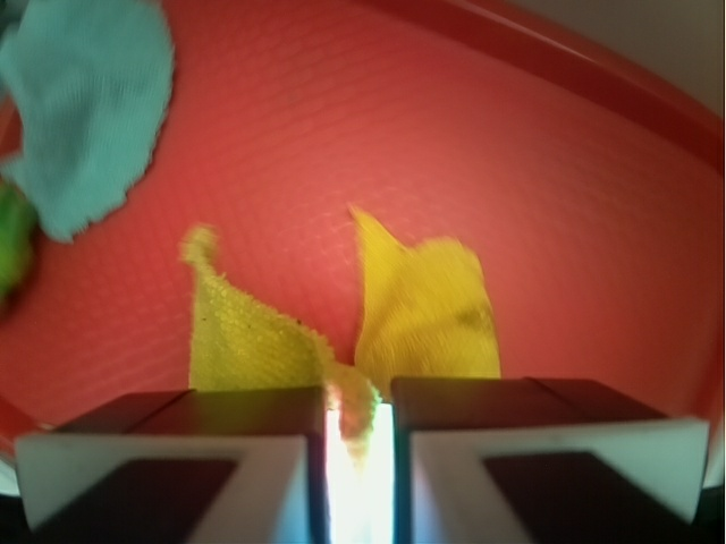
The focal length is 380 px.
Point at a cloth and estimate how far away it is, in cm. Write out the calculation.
Location: (86, 65)
Edges: (23, 120), (162, 120)
Size in the image = 162 − 23 = 139 px
Physical size ≈ 6.4 cm
Distance = focal length × physical size ÷ size in the image = 380 × 6.4 ÷ 139 = 17.5 cm
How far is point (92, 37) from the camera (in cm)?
17.1
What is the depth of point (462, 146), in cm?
18.0
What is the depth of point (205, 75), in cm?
18.1
